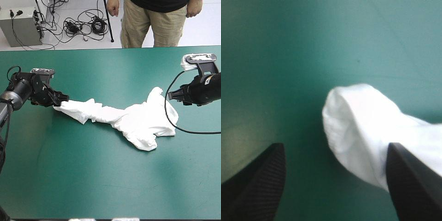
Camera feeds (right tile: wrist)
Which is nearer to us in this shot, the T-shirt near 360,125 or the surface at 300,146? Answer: T-shirt near 360,125
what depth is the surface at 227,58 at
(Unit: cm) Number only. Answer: 17.4
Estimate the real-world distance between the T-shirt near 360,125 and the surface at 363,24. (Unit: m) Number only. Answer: 0.084
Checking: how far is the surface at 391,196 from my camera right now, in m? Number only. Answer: 0.113
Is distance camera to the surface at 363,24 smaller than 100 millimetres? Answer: No.
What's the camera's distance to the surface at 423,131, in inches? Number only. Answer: 5.7
